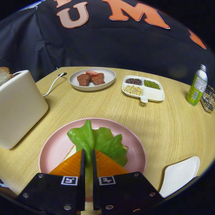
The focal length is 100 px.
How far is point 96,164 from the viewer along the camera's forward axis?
93mm

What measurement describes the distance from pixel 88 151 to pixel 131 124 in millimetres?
151

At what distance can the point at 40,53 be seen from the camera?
62.1 centimetres

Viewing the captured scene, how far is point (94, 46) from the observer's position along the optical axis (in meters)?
0.579

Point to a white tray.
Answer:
[179, 176]

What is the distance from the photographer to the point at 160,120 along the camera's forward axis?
248mm

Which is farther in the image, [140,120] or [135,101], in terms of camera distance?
[135,101]

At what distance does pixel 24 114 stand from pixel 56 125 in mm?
98

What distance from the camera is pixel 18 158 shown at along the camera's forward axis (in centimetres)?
14.4

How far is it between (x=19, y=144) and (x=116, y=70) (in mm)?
589

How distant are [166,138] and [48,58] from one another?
1.068 metres

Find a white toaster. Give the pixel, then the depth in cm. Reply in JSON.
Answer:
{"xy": [11, 110], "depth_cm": 14.6}

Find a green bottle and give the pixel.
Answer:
(196, 86)

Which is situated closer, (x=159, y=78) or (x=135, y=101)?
(x=135, y=101)

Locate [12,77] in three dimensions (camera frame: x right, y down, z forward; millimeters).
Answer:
(-215, -88, 137)

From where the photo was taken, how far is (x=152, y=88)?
340mm

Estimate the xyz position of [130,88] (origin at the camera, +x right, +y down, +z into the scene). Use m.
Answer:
(0.084, -0.080, 0.347)

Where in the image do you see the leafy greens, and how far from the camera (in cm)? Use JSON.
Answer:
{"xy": [104, 142], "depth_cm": 14.8}

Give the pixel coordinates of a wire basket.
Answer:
[210,100]

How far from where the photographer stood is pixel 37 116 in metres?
0.230

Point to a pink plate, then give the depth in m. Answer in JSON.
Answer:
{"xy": [52, 148], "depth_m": 0.171}

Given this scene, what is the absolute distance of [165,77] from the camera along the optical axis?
467 millimetres

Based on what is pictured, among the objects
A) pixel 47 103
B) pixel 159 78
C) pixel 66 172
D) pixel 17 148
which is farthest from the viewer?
pixel 159 78
